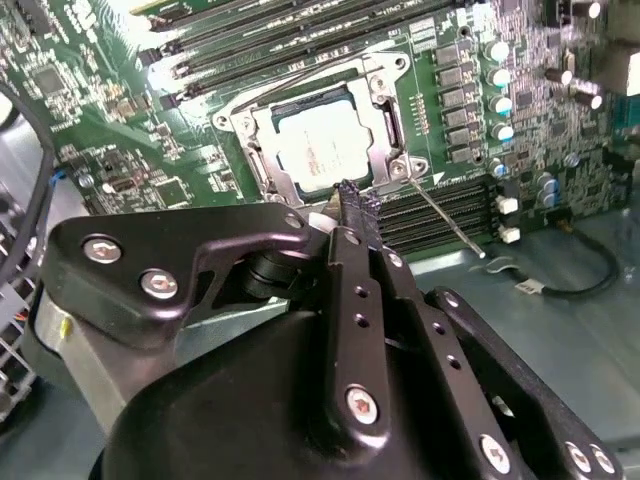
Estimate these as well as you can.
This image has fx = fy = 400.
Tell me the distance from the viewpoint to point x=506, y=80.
approx. 18.9 cm

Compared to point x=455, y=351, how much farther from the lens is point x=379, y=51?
approx. 10.1 cm

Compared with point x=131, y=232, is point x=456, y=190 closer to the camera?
no

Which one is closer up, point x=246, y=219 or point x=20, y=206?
point x=246, y=219

